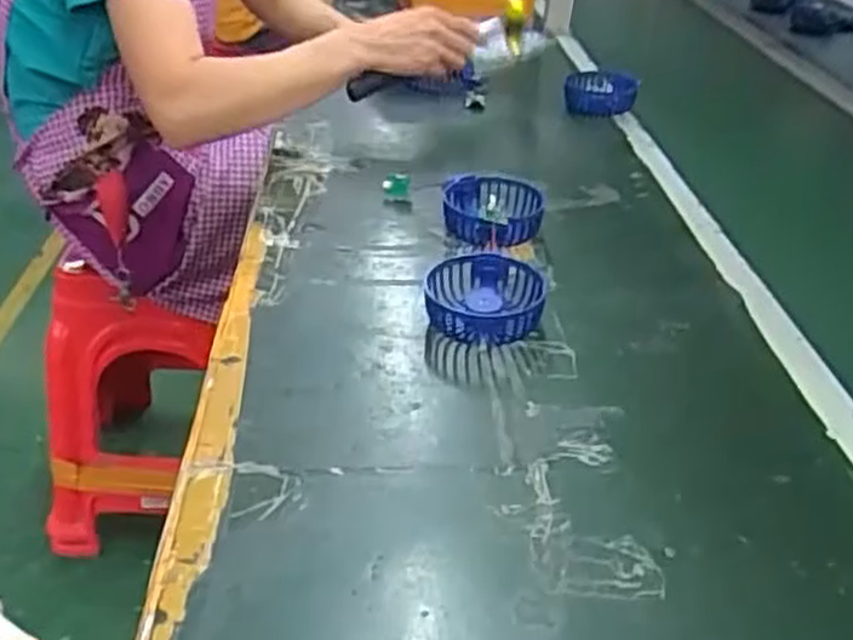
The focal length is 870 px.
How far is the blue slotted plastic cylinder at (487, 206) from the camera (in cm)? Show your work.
Edge pixels: (442, 210), (544, 210)
True size: about 9.2 cm
Size in the image = 544 - 442 = 102 px
Depth = focal length * true size / size in the image = 870 * 9.2 / 102 = 78.5 cm
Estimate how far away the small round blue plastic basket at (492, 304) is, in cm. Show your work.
Edge pixels: (423, 295), (546, 295)
True size: about 9.3 cm
Size in the image = 546 - 423 = 123 px
Depth = focal length * true size / size in the image = 870 * 9.3 / 123 = 65.8 cm
